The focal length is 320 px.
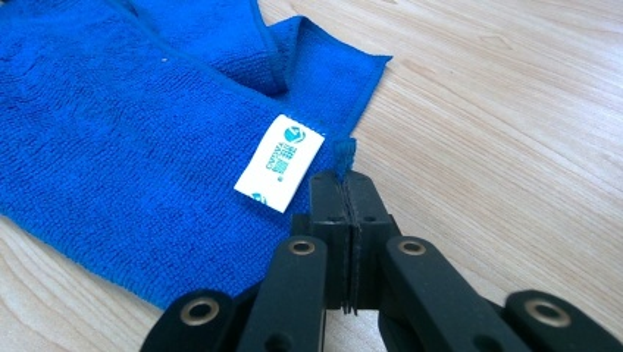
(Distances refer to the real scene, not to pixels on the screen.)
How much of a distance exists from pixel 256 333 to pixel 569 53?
0.260 m

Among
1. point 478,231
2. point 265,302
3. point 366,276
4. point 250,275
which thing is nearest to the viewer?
point 265,302

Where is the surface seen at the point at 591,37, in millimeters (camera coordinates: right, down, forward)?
(191, -94, 216)

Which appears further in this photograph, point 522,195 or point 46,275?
point 522,195

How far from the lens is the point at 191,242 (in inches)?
5.17

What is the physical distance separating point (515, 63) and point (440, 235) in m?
0.135

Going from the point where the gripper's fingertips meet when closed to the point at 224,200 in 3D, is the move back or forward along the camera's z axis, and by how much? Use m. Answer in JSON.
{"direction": "forward", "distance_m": 0.036}

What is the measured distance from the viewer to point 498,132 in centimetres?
17.0

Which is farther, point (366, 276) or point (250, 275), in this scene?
point (250, 275)

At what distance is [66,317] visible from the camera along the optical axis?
118 millimetres

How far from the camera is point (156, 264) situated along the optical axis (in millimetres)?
117

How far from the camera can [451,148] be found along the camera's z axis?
16.4 cm

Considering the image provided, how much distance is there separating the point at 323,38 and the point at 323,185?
125 mm

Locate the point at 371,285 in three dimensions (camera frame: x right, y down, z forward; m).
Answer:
(0.015, 0.028, 0.080)

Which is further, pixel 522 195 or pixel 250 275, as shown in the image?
pixel 522 195

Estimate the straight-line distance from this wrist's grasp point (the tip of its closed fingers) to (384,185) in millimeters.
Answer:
47

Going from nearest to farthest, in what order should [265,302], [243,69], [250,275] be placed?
[265,302] → [250,275] → [243,69]

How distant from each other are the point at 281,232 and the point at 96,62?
0.157 meters

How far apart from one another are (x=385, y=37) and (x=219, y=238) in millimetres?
164

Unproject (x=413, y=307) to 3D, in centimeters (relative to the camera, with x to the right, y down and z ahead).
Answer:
(1.8, 2.3, 5.6)

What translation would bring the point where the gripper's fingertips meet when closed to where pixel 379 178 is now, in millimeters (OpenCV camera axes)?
(24, -5, 41)

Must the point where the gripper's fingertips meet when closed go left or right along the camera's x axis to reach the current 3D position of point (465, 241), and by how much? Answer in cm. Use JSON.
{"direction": "right", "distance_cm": 5.8}

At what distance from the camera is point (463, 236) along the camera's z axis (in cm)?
13.9

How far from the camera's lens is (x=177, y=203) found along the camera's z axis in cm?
14.8

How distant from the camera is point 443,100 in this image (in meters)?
0.181

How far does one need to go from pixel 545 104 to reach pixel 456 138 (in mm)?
64

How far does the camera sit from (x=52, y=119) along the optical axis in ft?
0.553
